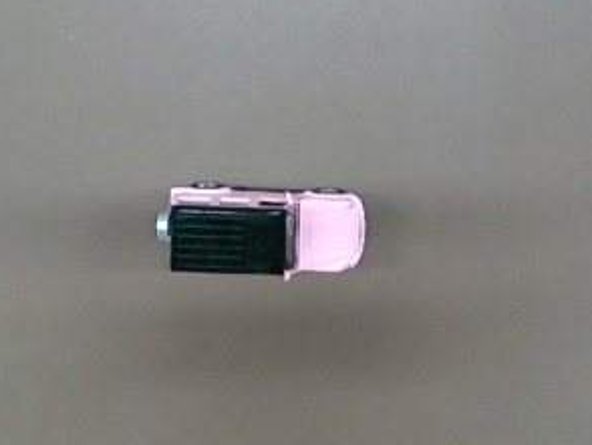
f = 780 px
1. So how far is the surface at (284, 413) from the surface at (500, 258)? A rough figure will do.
The straight-line distance between the surface at (284, 413) and the surface at (500, 258) is 18 centimeters.
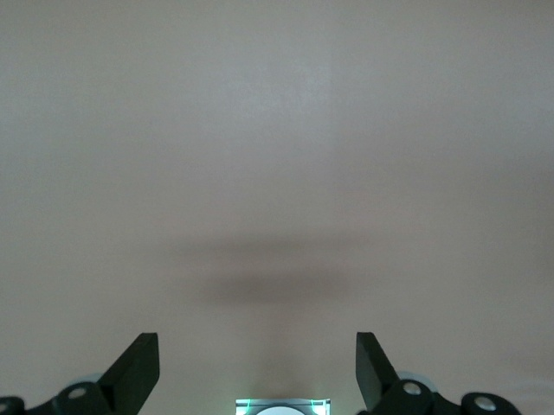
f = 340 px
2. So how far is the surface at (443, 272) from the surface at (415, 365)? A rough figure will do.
The straight-line distance between the surface at (443, 272) and the surface at (415, 365) is 20 centimeters.
